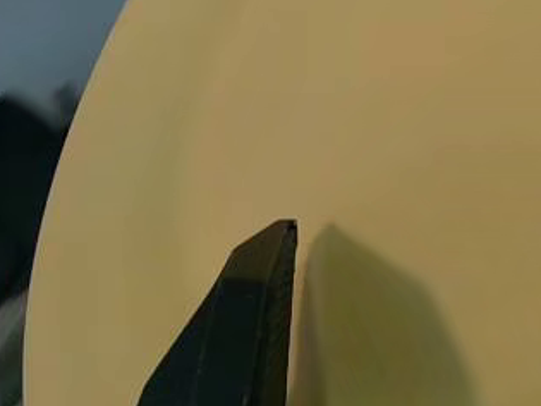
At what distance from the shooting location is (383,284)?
105 mm

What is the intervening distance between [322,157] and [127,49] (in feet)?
0.249

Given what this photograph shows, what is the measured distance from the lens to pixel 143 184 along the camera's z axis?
0.539 feet

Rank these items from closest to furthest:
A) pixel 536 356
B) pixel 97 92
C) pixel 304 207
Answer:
pixel 536 356 < pixel 304 207 < pixel 97 92

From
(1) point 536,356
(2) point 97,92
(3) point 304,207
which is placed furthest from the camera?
(2) point 97,92

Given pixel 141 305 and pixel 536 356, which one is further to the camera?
pixel 141 305

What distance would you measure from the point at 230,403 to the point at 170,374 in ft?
0.034

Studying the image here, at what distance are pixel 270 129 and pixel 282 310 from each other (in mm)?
61

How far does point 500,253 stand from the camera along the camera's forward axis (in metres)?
0.094

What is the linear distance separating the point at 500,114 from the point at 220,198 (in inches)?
2.67

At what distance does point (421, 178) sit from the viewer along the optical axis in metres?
0.108

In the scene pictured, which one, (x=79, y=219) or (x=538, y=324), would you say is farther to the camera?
(x=79, y=219)

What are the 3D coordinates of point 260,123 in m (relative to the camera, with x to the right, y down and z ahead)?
(-0.002, -0.017, 0.150)

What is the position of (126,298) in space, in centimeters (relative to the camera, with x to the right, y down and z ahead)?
(-2.9, 1.9, 14.8)

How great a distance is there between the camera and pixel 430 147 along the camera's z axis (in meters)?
0.109

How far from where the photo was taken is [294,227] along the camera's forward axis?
0.114 m

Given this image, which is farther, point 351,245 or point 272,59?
point 272,59

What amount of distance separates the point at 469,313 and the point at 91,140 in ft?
0.370

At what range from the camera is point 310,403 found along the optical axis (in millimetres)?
104

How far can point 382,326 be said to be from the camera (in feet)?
0.335

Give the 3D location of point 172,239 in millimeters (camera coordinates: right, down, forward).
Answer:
(-21, 8, 153)

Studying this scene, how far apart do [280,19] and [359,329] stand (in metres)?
0.081

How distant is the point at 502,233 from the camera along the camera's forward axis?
95mm
